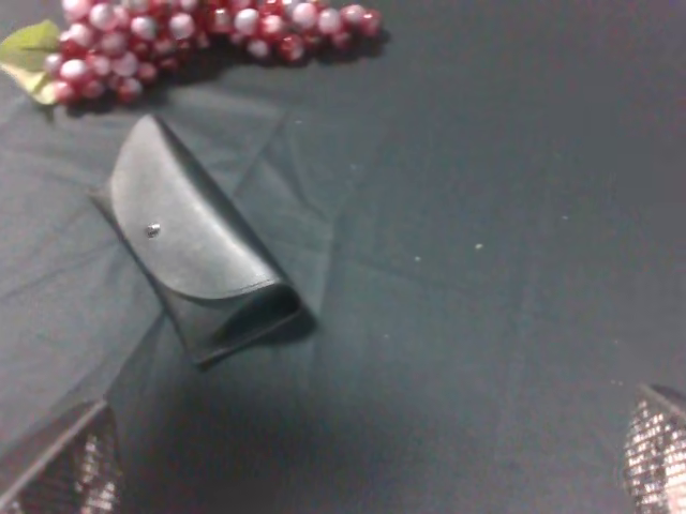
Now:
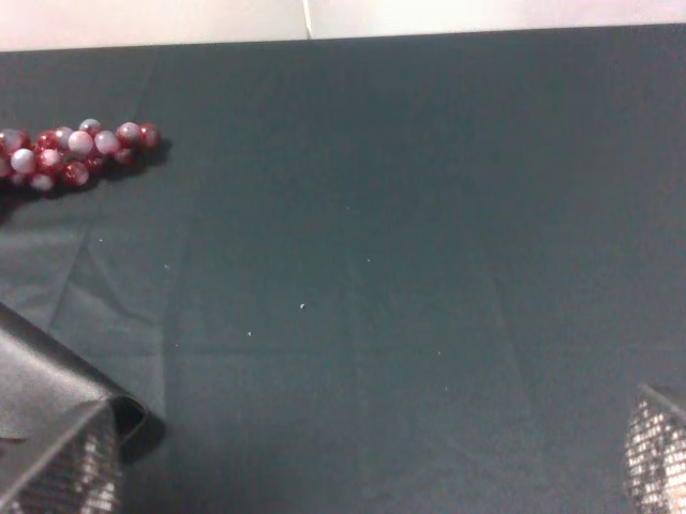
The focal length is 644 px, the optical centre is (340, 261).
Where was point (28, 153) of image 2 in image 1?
[254, 15]
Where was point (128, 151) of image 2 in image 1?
[346, 35]
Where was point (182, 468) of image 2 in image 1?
[323, 368]
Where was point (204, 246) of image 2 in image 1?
[394, 155]
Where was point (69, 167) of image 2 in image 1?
[287, 39]
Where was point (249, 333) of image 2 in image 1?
[416, 258]
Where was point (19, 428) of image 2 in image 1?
[189, 286]
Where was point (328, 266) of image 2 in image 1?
[518, 212]
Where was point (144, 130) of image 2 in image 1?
[368, 16]
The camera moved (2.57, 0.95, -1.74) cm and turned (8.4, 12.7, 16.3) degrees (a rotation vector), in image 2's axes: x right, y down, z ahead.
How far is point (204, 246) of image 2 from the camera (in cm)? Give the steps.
Same point in image 1: (394, 155)
Lens distortion: small
Corrected for the turn = (394, 155) rotated by (-8.4, -12.7, -16.3) degrees = (234, 258)
Disparity in x = 234 - 204 = 30 px
Pixels from centre = 234 - 340 = -106 px
Depth = (focal length × move right - pixels from centre × move ahead) / disparity = (644 × 2.57 - (-106) × (-1.74)) / 30 = (1655.08 - 184.44) / 30 = 1470.64 / 30 = 49.0 cm
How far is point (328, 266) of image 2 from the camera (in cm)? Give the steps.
Same point in image 1: (518, 212)
Lens distortion: small
Corrected for the turn = (518, 212) rotated by (-8.4, -12.7, -16.3) degrees = (365, 279)
Disparity in x = 365 - 328 = 37 px
Pixels from centre = 365 - 340 = 25 px
Depth = (focal length × move right - pixels from centre × move ahead) / disparity = (644 × 2.57 - 25 × (-1.74)) / 37 = (1655.08 - (-43.5)) / 37 = 1698.58 / 37 = 45.9 cm
